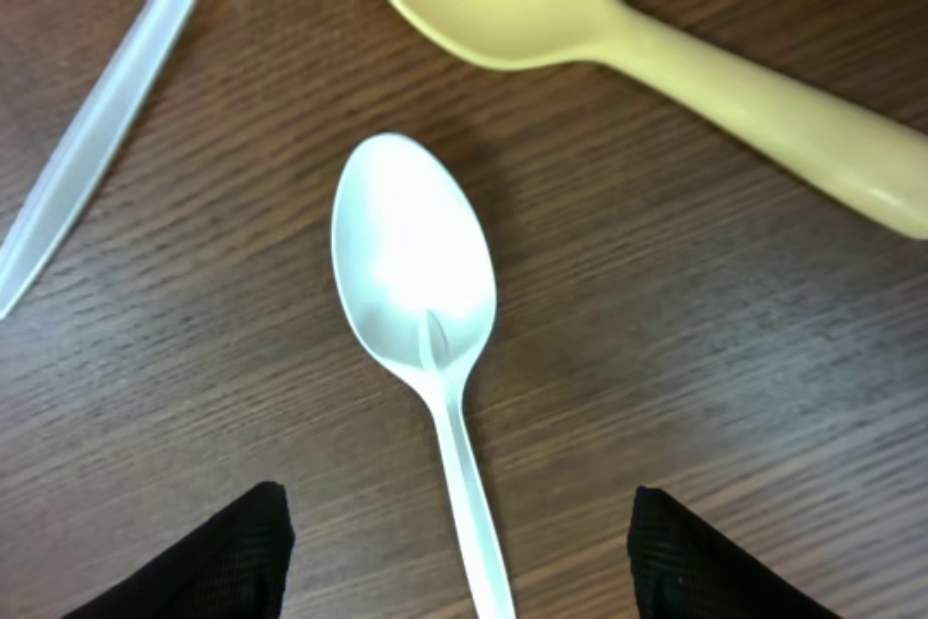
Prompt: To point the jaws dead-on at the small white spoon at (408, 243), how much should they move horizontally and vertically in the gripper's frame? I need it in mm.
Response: It's 13 mm left and 29 mm up.

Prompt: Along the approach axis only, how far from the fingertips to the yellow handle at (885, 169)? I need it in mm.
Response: 71 mm forward.

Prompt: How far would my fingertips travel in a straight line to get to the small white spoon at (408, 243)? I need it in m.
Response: It's 0.067 m.

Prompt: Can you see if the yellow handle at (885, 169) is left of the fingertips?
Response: No.

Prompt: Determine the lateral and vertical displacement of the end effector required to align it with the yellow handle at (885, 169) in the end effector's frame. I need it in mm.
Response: Move the gripper 108 mm right and 45 mm up.

